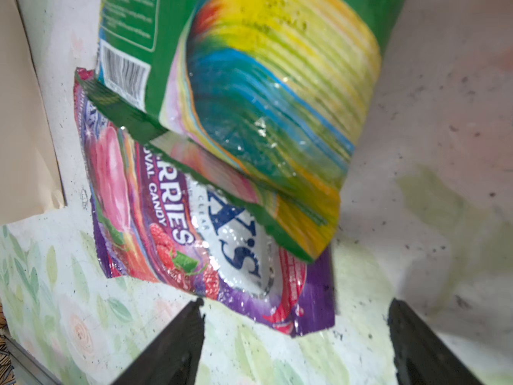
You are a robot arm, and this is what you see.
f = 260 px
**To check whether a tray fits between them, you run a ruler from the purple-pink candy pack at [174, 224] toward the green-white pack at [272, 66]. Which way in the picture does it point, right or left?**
right

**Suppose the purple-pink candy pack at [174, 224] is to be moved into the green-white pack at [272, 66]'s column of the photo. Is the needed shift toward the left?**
no

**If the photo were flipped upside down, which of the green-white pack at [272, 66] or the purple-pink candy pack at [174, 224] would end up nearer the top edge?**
the purple-pink candy pack

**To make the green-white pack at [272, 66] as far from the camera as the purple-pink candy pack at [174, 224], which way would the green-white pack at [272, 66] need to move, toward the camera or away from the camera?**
away from the camera

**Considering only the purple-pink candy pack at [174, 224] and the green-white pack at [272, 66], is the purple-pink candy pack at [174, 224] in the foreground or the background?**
the background

